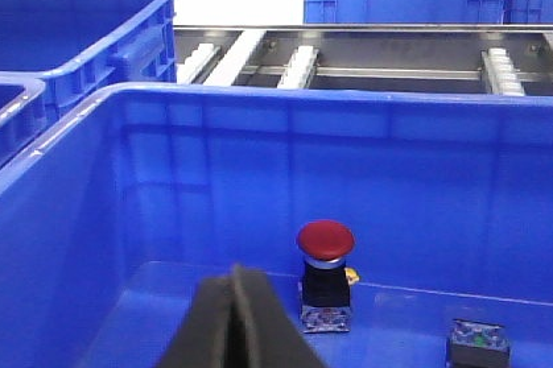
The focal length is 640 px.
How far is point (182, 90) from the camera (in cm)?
45.7
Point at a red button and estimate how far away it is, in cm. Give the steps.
Position in the image: (325, 239)
Opposite edges: (297, 240), (354, 240)
Size in the image = 354 − 297 = 57 px
Real size ≈ 3.7 cm
Distance from the camera = focal length × real size / size in the image = 640 × 3.7 / 57 = 41.5 cm
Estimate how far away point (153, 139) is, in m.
0.48
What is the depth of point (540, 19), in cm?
126.0
